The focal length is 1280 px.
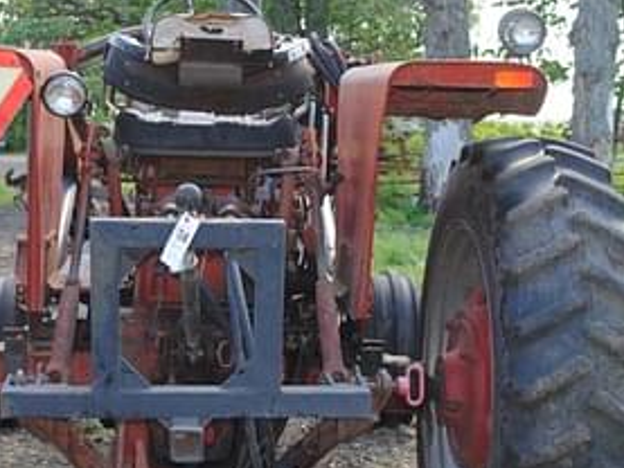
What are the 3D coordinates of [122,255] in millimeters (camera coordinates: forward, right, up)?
(3225, -481, -54)

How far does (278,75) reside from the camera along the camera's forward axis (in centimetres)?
453

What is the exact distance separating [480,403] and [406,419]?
2.43 ft

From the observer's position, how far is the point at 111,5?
21.6 metres

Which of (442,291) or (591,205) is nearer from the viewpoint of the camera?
(591,205)

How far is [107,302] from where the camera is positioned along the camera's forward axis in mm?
3146

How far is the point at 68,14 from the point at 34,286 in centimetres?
1835

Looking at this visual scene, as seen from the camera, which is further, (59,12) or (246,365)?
(59,12)

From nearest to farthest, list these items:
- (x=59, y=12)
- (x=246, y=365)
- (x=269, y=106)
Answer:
(x=246, y=365) → (x=269, y=106) → (x=59, y=12)

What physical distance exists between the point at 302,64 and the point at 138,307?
1.13 m

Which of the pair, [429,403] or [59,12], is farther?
[59,12]

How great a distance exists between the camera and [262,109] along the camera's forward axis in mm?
4619

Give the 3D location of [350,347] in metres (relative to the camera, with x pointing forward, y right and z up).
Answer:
(4.18, 0.12, -0.37)

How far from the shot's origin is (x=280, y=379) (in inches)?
126

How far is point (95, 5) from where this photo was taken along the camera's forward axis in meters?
21.5

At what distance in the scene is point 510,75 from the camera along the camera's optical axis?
12.1 feet

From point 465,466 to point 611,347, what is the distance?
0.66 m

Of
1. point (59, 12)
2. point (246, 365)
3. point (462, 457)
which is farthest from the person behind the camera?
point (59, 12)

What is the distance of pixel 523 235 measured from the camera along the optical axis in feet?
11.5

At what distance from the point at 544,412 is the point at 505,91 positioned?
97cm

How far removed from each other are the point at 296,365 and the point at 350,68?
1.14m

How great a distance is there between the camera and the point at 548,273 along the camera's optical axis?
343 cm

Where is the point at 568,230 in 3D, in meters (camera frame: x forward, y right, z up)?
(3.50, 0.69, 0.01)
